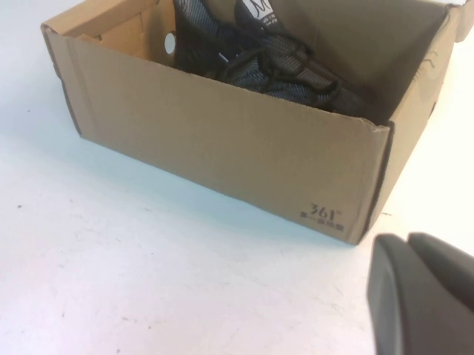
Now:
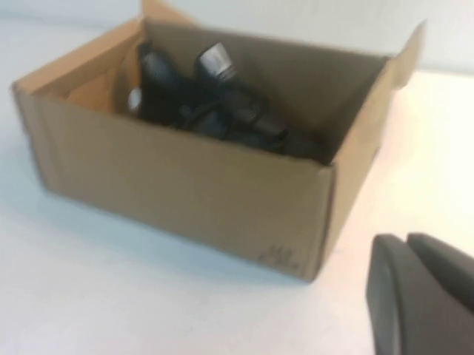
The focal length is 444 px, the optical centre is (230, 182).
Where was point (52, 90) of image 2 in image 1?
[84, 32]
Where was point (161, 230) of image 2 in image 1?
[196, 185]
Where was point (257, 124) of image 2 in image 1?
[302, 75]
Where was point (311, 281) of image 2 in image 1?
[356, 244]
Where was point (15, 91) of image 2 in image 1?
[45, 32]
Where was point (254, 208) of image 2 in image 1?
[297, 166]
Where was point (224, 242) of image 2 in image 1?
[261, 200]
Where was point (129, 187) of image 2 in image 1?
[164, 139]
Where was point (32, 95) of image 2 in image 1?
[64, 36]
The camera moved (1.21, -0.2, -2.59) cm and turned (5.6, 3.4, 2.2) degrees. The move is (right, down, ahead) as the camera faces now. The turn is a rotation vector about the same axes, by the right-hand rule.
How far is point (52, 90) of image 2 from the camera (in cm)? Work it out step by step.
In image 1: (84, 32)
Lens distortion: small
Without the rotation = (84, 32) rotated by (-5.6, -3.4, -2.2) degrees = (54, 82)
Shift in y = 82 - 90 = -8 px, too small to triangulate
Estimated depth: about 45.4 cm
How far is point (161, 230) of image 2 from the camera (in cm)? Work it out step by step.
In image 1: (196, 185)
Lens distortion: small
Without the rotation = (196, 185) rotated by (-5.6, -3.4, -2.2) degrees = (170, 231)
Shift in x = 170 - 161 = 9 px, too small to triangulate
Estimated depth: about 44.6 cm
